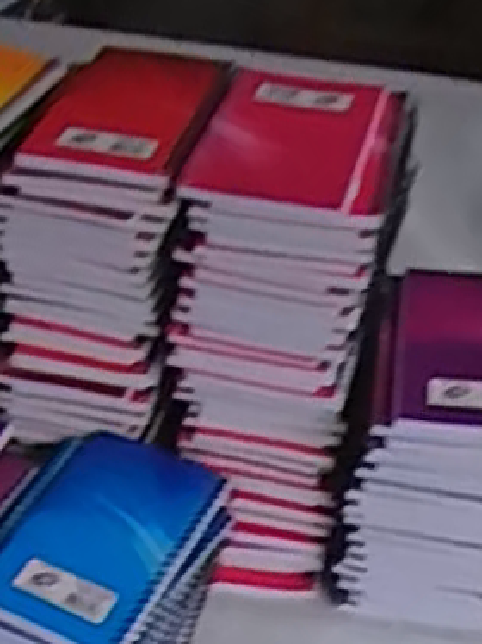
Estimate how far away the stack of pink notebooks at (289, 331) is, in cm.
63.1
